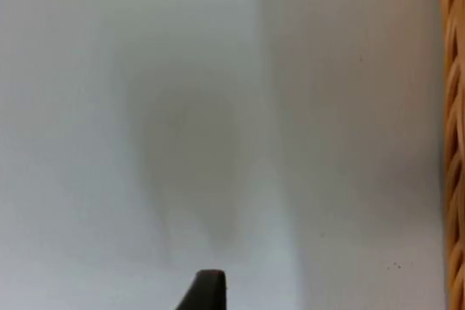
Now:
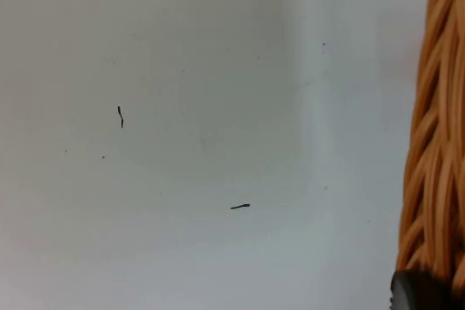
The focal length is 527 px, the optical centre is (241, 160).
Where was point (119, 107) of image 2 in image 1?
out of view
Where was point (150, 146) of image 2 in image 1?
out of view
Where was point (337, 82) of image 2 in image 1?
out of view
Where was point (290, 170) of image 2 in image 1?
out of view
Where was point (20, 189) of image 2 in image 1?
out of view
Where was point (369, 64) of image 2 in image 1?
out of view
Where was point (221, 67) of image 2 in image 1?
out of view
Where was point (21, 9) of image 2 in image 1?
[227, 190]
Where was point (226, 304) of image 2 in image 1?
out of view
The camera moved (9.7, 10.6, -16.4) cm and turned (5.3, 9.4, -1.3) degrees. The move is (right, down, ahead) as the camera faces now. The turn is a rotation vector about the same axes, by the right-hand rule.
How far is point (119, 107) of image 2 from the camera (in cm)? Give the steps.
Same point in image 1: out of view, so can't triangulate
Depth by eye ~ 32.6 cm
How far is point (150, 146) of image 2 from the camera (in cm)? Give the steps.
Same point in image 1: out of view, so can't triangulate
Depth by eye ~ 33.6 cm
